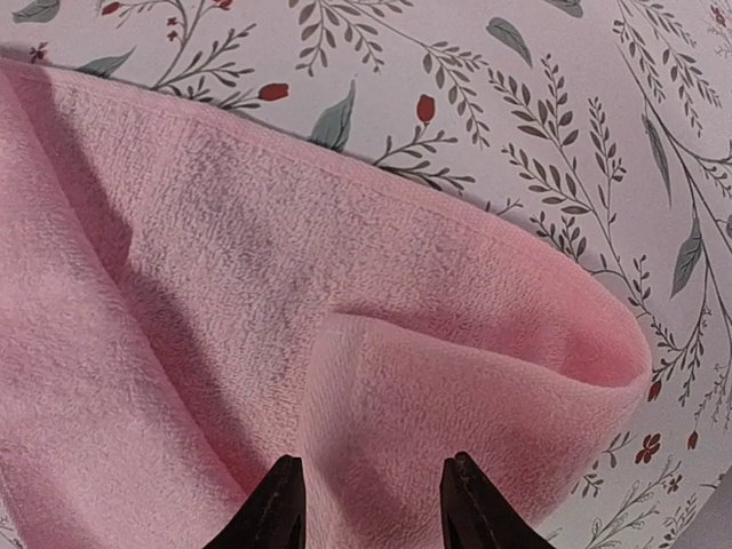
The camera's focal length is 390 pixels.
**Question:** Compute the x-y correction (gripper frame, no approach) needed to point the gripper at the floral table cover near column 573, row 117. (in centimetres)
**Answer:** right by 7.7, up by 8.7

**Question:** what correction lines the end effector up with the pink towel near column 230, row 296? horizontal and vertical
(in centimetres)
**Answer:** left by 4.3, up by 3.2

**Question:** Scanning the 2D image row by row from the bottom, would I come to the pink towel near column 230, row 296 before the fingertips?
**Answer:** no

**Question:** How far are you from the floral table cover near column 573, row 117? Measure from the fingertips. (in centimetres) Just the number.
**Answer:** 13.9

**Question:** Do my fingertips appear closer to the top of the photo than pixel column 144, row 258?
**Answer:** no

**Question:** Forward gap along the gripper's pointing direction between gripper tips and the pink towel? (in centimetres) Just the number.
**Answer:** 3.7

